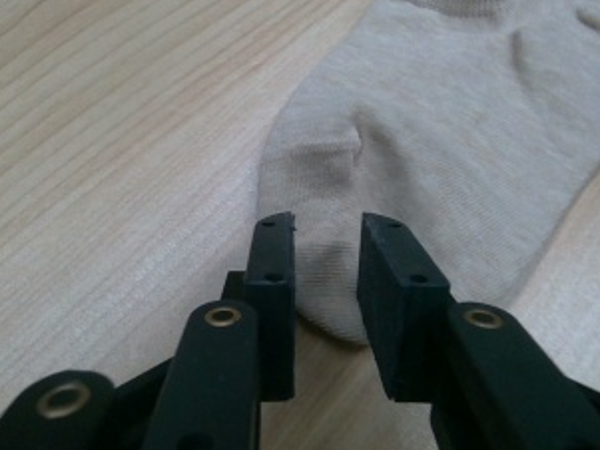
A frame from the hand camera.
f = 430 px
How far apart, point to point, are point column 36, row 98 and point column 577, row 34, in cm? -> ~17.0 cm
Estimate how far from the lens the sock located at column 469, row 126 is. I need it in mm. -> ~116 mm
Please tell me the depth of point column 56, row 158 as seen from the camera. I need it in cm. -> ~12.9 cm
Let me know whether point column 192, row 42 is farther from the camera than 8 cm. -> yes
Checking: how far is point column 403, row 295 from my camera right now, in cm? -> ~7.0 cm
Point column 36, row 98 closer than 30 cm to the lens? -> yes
